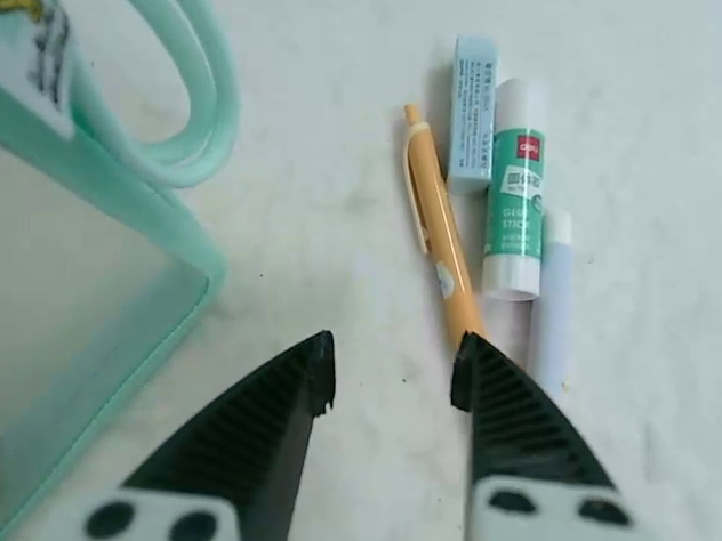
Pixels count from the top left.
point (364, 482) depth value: 18 centimeters.
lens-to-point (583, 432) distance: 18 centimeters.
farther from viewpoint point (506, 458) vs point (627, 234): Point (627, 234).
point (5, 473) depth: 18 centimeters.
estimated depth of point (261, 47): 21 centimeters.
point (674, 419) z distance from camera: 18 centimeters.
